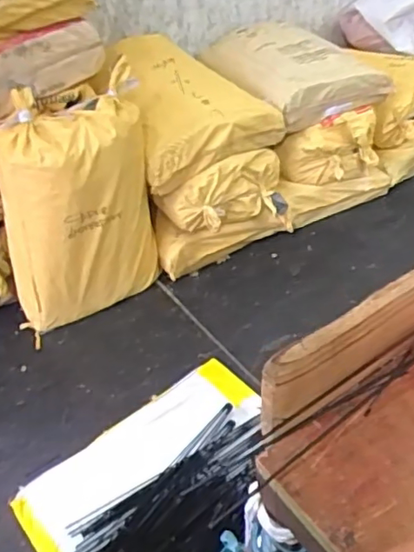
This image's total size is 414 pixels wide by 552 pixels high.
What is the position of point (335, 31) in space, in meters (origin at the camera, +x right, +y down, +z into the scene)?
(0.594, -1.129, 2.560)

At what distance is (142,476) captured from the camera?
1.270 meters

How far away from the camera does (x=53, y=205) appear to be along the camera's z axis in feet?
4.822

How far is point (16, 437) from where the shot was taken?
1390mm

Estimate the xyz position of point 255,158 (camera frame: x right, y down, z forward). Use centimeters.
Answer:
(15.0, -36.2, 172.4)

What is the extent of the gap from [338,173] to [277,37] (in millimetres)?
553

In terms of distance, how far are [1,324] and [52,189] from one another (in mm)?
527

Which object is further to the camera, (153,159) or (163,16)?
(163,16)

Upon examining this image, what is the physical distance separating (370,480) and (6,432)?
3.934ft

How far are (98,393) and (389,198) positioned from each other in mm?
1250

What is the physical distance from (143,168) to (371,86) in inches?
33.67

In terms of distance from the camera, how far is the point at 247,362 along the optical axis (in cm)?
159.1

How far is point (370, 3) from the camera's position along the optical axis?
7.305ft

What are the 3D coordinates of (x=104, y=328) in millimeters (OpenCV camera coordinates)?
(-305, 157, 1699)

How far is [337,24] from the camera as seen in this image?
250.9cm

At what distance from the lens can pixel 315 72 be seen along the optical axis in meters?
1.811

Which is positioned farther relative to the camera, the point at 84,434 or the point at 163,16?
the point at 163,16

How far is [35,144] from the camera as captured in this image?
55.66 inches

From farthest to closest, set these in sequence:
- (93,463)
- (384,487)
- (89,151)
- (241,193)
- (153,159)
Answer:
(241,193) > (153,159) > (89,151) > (93,463) > (384,487)

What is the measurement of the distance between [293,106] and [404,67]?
22.18 inches

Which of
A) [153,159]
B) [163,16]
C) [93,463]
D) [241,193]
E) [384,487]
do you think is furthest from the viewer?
[163,16]

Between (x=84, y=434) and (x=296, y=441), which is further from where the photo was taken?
(x=84, y=434)

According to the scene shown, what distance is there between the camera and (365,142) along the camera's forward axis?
6.273ft
